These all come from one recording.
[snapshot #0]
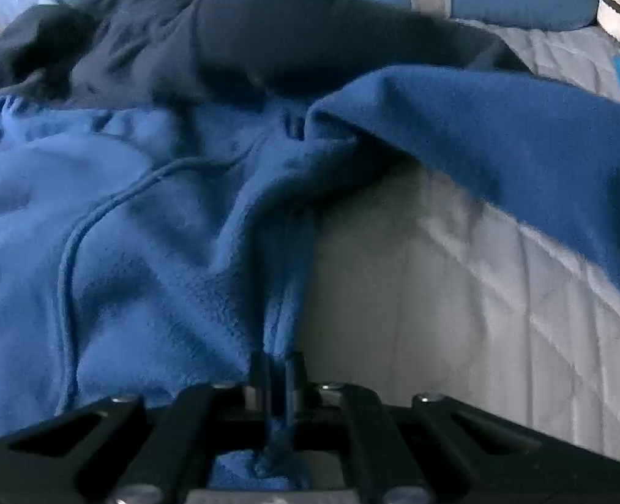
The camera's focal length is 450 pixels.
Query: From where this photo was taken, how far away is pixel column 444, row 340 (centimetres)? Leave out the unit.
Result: 19.4
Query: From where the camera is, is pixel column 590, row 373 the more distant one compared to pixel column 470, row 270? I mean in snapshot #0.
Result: No.
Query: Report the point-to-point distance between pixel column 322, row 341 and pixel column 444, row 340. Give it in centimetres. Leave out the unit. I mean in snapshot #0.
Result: 5.5
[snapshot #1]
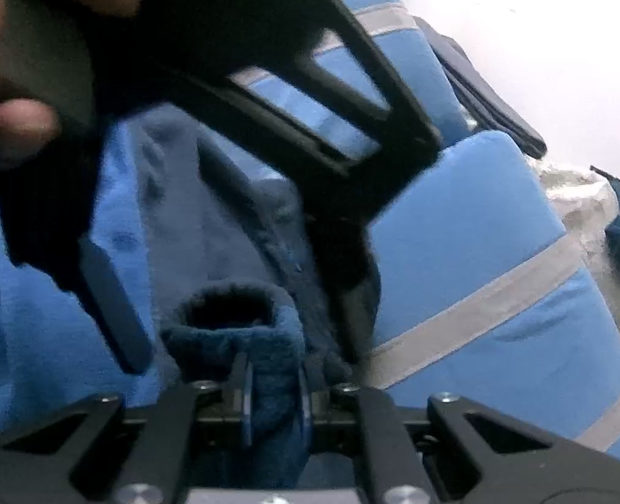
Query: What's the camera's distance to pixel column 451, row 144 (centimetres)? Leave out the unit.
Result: 55.9
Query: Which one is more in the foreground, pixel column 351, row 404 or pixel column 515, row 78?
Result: pixel column 351, row 404
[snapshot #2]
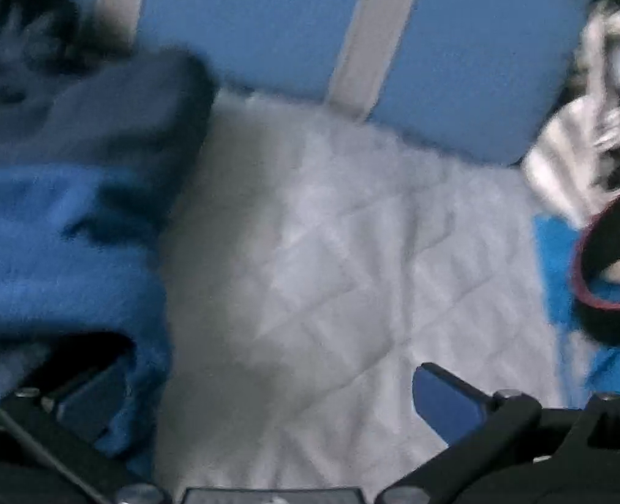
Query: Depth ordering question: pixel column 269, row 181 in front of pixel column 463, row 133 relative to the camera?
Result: Yes.
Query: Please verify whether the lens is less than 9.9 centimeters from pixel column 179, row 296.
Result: No.
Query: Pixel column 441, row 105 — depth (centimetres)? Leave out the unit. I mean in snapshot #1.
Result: 55.2
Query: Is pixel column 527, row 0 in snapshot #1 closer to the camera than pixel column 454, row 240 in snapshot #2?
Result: No.
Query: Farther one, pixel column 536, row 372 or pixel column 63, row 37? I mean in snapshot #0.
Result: pixel column 63, row 37
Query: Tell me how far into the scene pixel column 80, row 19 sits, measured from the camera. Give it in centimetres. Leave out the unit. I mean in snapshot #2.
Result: 33.7
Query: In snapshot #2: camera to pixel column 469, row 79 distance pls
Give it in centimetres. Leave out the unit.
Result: 37.1
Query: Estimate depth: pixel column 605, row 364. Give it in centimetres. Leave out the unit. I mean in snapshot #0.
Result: 17.2
